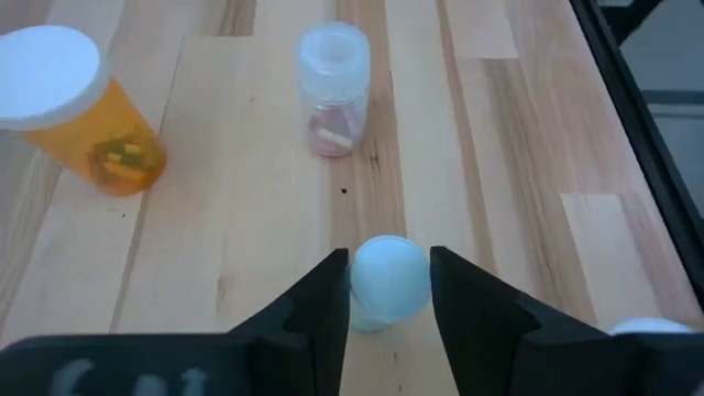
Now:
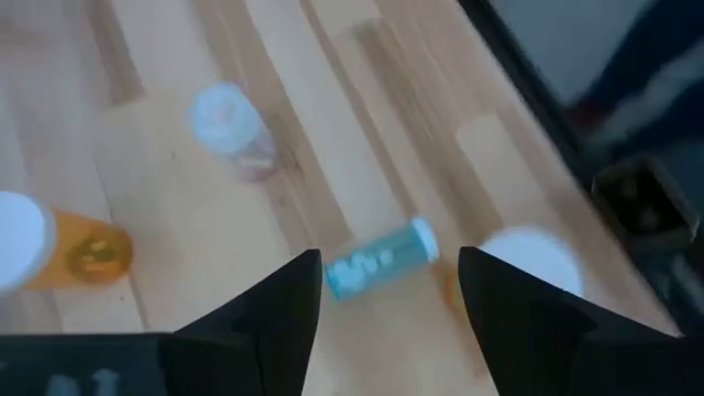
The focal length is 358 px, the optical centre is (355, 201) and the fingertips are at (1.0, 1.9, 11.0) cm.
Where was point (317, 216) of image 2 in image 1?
[376, 221]
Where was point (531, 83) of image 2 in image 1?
[676, 194]
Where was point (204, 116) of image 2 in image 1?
[315, 47]
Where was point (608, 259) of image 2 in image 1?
out of view
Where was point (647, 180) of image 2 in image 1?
out of view
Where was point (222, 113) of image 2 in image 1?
[337, 52]
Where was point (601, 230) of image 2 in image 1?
out of view
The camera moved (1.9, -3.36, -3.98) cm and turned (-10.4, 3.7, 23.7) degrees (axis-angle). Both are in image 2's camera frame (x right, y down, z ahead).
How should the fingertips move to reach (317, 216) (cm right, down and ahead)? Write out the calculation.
Match in image 1: (376, 221)
Lens distortion: small
Without the rotation = (376, 221) rotated by (10.4, -3.7, -23.7) degrees = (346, 152)
Shift in y = 152 − 216 = -64 px
Pixels from centre = 152 − 201 = -49 px
Depth = (focal length × move down − pixels from centre × move ahead) / shift = (358 × (-3.36) − (-49) × (-3.98)) / (-64) = (-1202.88 − 195.02) / (-64) = -1397.9 / (-64) = 21.8 cm
Right of the camera = (x − centre x) × depth / focal length = (317 − 355) × 21.8 / 358 = -2.3 cm
Down from the camera = (y − centre y) × depth / focal length = (216 − 201) × 21.8 / 358 = 0.9 cm
From the fingertips = (right, down, depth) − fingertips = (-2.3, 0.9, 21.8) − (1.0, 1.9, 11.0) = (-3.3, -1.0, 10.8) cm
Would the fingertips close on that exact spot? no
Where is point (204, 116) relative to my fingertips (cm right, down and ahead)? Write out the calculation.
Match in image 1: (315, 47)
Lens distortion: small
Without the rotation = (315, 47) rotated by (10.4, -3.7, -23.7) degrees = (207, 0)
Shift in y = 0 − 116 = -116 px
Pixels from centre = 0 − 201 = -201 px
Depth = (focal length × move down − pixels from centre × move ahead) / shift = (358 × (-3.36) − (-201) × (-3.98)) / (-116) = (-1202.88 − 799.98) / (-116) = -2002.86 / (-116) = 17.3 cm
Right of the camera = (x − centre x) × depth / focal length = (204 − 355) × 17.3 / 358 = -7.3 cm
Down from the camera = (y − centre y) × depth / focal length = (116 − 201) × 17.3 / 358 = -4.1 cm
From the fingertips = (right, down, depth) − fingertips = (-7.3, -4.1, 17.3) − (1.0, 1.9, 11.0) = (-8.3, -6.0, 6.3) cm
Would the fingertips close on that exact spot? no
